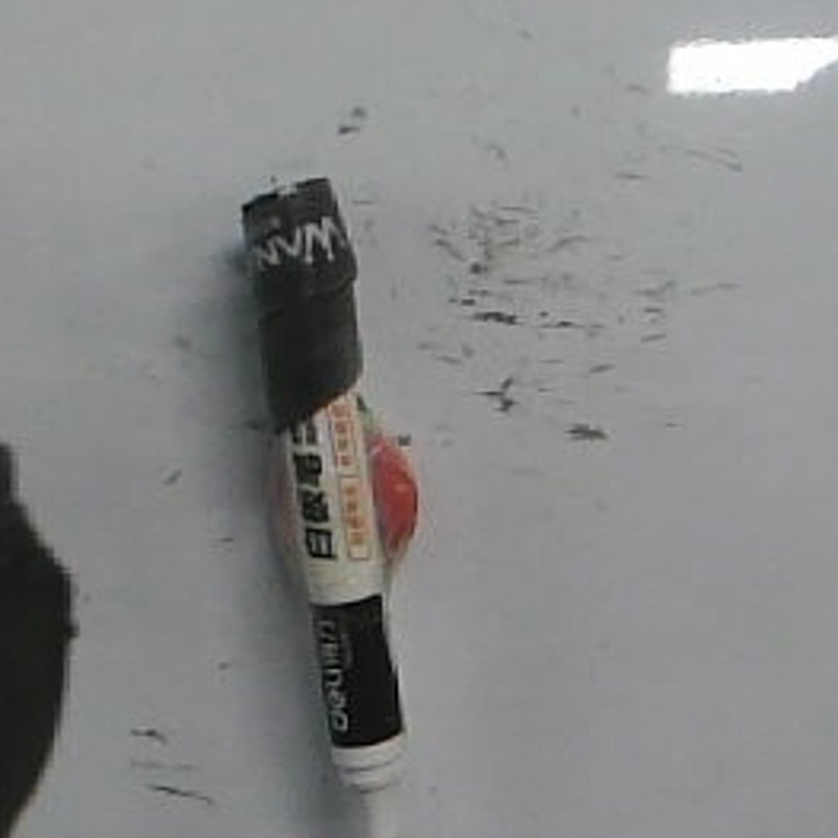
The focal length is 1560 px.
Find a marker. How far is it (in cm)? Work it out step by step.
Position in the image: (301, 253)
Opposite edges: (282, 541), (384, 530)
Span in pixels = √((384 - 282)² + (541 - 530)²) = 103 px
Actual span ≈ 2.1 cm
Distance from the camera = focal length × actual span / span in pixels = 1560 × 2.1 / 103 = 31.8 cm
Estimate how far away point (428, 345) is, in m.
0.328
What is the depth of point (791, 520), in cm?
33.0
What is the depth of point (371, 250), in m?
0.327
